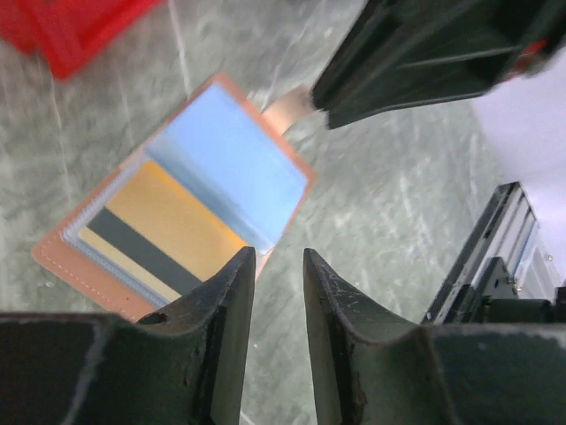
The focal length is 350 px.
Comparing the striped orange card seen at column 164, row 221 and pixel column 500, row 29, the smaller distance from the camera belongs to pixel column 500, row 29.
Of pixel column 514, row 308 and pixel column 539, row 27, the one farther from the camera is pixel column 514, row 308.
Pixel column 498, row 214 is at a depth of 504 millimetres.
